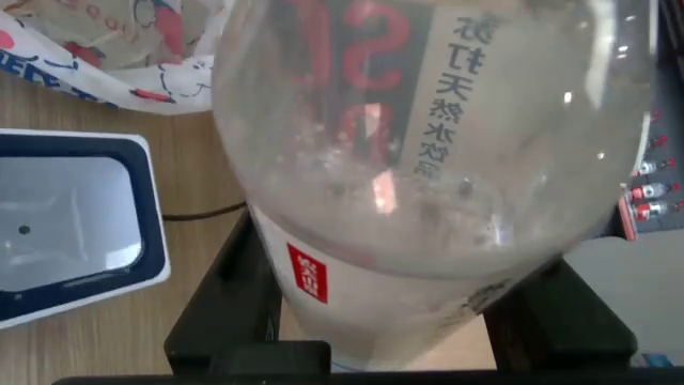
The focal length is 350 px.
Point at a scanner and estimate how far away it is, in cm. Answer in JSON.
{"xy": [70, 241], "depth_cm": 16.9}
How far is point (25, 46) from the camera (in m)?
0.17
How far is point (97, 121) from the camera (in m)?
0.25
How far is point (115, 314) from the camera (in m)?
0.23
